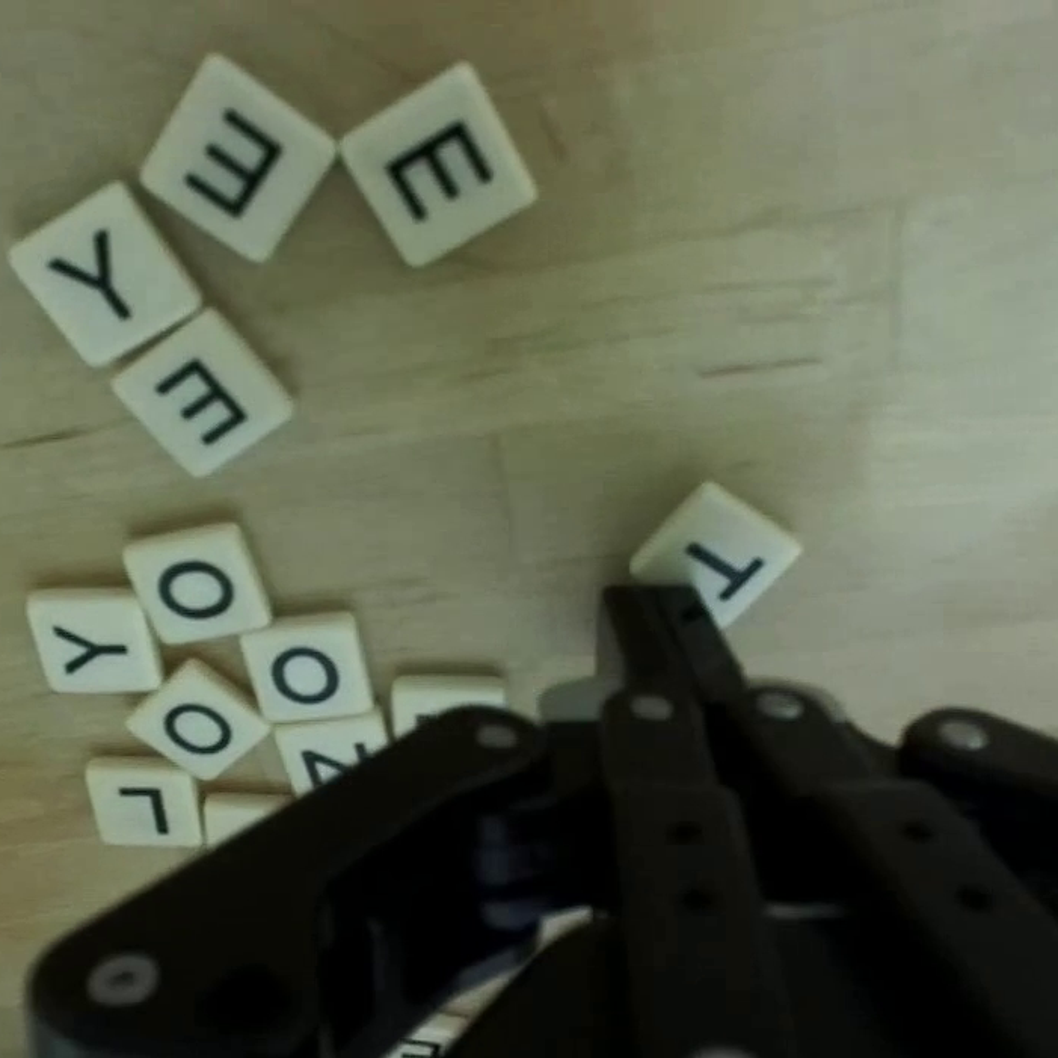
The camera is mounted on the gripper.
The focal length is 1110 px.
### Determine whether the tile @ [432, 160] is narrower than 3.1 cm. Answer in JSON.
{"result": true}

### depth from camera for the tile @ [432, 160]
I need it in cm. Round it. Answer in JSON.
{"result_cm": 14}

